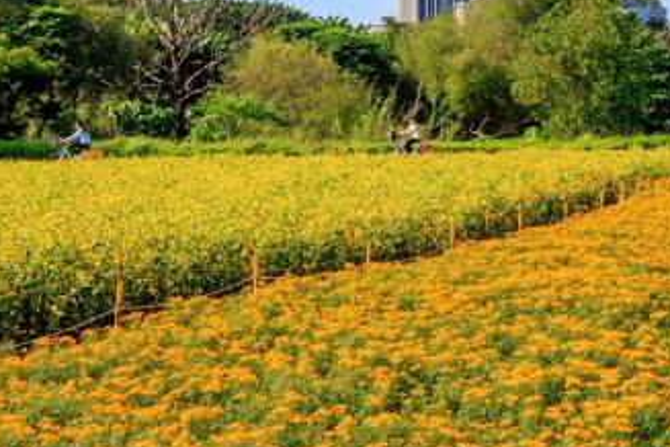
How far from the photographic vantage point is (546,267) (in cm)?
1492

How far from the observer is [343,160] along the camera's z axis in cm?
3052

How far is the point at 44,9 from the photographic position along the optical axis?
49.7 metres

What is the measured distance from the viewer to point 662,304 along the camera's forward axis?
1274 centimetres

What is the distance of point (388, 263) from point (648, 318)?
479 cm

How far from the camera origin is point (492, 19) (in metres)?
63.9

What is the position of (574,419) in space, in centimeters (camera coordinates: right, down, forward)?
(187, 153, 904)

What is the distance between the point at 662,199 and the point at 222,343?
1260 cm

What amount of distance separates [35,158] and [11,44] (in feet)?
47.8

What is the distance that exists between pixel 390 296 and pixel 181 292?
268 cm

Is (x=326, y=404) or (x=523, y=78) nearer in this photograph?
(x=326, y=404)

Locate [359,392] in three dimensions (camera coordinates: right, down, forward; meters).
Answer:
(0.21, 1.44, 9.98)

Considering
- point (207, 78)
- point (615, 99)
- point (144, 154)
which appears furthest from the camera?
point (207, 78)

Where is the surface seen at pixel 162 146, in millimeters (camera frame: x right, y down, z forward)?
(-5521, -2474, 37872)

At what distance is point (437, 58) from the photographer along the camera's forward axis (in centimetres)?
6375

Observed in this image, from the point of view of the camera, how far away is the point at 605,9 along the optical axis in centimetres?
4662

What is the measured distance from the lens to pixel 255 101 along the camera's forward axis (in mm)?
43630

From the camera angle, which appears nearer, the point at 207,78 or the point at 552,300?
the point at 552,300

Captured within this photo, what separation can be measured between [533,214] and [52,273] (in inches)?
401

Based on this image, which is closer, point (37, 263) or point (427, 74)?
point (37, 263)

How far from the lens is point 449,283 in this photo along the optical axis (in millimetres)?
14266

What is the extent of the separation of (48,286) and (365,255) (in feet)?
16.2

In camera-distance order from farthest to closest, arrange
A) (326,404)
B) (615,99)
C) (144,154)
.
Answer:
(615,99), (144,154), (326,404)
